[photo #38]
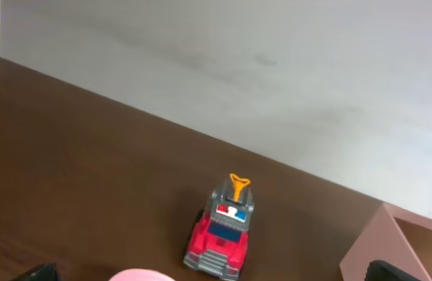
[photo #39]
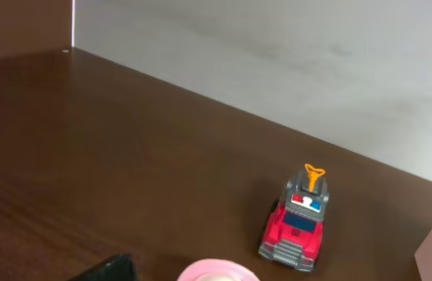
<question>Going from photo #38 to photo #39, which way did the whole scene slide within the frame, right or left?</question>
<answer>Right.</answer>
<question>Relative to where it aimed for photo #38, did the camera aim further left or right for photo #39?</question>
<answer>Left.</answer>
